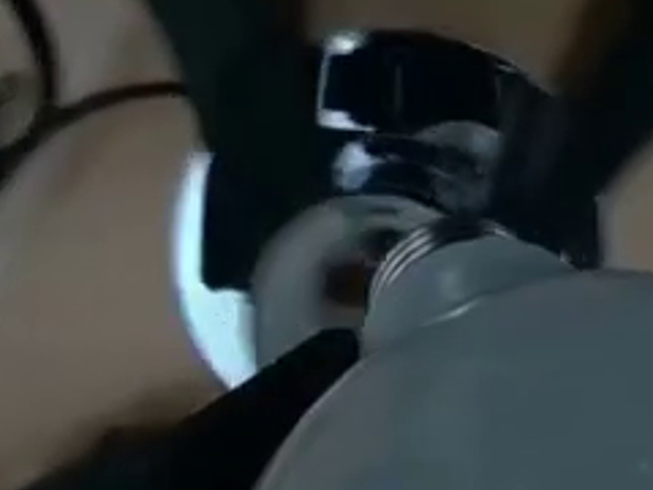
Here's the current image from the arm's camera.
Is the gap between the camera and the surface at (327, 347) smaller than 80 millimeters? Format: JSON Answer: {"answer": false}
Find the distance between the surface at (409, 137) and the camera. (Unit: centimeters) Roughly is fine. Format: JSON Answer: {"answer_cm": 16}
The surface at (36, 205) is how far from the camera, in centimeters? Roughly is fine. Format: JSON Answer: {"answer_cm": 22}
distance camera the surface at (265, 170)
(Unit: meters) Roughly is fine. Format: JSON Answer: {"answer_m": 0.15}
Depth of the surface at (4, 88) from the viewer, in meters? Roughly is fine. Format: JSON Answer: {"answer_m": 0.22}
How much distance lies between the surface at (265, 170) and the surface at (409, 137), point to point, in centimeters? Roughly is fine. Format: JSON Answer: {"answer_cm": 3}
